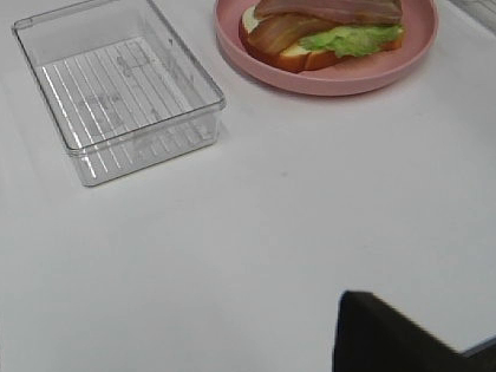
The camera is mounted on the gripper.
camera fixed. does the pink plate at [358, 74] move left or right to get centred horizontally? Left
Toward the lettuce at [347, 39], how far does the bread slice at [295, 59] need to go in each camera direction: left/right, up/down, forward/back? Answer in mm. 48mm to the right, 19mm up and 4mm forward
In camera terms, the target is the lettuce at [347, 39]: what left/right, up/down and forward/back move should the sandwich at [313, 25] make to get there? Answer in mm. 30mm to the right, 14mm down and 5mm back
